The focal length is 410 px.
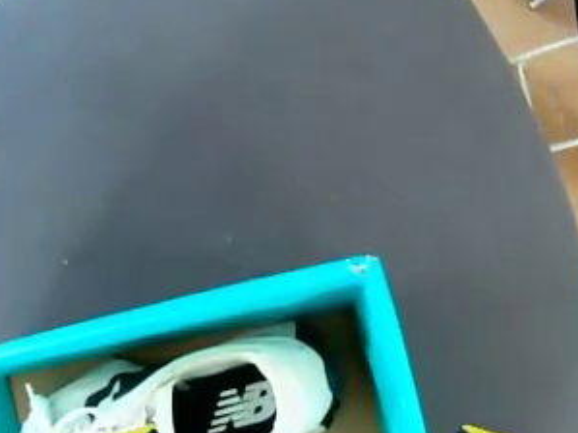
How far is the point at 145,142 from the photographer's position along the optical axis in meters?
0.391

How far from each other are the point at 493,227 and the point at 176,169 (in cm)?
29.6

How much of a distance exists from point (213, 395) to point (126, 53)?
15.24 inches

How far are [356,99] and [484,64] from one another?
0.500 ft

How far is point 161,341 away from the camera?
296 mm

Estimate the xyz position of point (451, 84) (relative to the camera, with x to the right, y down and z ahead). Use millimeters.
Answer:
(162, -140, 380)

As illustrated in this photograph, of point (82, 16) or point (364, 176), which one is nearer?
point (364, 176)

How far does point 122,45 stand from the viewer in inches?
17.20

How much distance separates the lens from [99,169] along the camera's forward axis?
0.388 m

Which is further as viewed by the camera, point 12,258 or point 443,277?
point 12,258

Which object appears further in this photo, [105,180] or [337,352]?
[105,180]

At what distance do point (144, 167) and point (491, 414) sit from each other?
1.289 feet

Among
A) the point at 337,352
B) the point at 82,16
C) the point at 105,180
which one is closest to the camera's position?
the point at 337,352

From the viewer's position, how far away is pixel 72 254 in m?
0.365

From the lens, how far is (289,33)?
0.414 m

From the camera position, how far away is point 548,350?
0.297 m

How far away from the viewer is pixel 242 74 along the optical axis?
1.322ft

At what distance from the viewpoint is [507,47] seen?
4.111 ft

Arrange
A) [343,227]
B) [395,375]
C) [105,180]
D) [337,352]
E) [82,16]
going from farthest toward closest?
1. [82,16]
2. [105,180]
3. [343,227]
4. [337,352]
5. [395,375]

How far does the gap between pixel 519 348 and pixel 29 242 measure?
491mm

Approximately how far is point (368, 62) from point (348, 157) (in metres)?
0.113

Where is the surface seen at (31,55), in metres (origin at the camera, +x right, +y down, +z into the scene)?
(-0.357, -0.240, 0.460)

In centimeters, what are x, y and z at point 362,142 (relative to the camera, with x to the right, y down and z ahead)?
(6.6, -6.9, 36.8)
